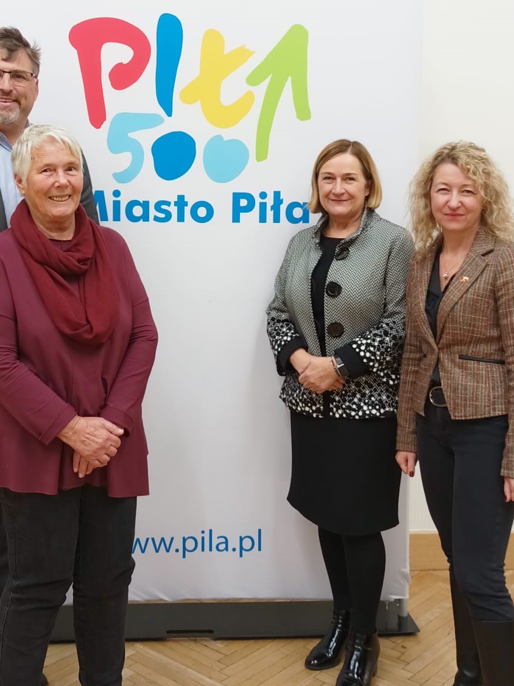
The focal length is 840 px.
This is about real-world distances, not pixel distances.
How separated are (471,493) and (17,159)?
1355 mm

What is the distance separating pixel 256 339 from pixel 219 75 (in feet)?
2.80

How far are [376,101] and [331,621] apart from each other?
1.68 meters

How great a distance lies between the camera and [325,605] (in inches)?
114

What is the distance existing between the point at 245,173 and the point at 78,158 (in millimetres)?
764

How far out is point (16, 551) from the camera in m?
2.09

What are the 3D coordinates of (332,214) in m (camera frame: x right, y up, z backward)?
(0.22, 0.38, -2.43)

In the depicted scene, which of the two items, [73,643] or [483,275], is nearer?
[483,275]

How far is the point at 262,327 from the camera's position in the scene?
2.73 metres

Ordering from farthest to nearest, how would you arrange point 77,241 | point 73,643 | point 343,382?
point 73,643
point 343,382
point 77,241

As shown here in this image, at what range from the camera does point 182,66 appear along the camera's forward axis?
2560 mm

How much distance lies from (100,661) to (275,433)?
2.89ft

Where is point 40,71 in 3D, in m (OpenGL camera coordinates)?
(-0.67, 0.84, -2.50)

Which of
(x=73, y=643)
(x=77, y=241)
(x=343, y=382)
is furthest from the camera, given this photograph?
(x=73, y=643)

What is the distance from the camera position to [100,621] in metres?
2.24

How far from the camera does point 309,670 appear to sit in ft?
8.89

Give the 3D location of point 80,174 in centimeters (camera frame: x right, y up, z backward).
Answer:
(-43, 41, -199)

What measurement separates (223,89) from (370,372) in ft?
3.27

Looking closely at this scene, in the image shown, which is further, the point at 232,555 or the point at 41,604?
the point at 232,555

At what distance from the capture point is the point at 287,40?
2.58 m

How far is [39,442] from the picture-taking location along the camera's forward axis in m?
2.02

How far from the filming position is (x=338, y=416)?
7.98 ft

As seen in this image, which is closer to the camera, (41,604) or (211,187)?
(41,604)
